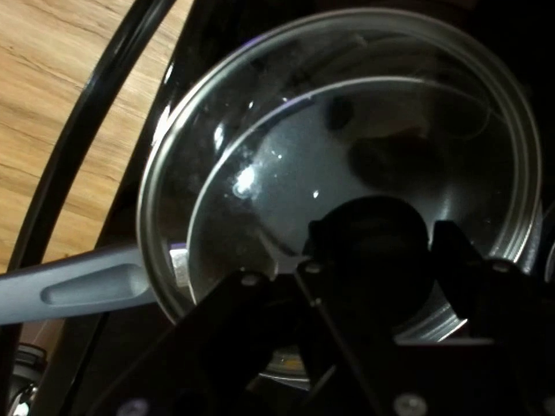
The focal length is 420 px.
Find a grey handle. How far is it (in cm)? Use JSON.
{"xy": [93, 282], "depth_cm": 21.8}
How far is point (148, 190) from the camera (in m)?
0.176
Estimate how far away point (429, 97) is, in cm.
18.6
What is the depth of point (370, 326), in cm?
9.3
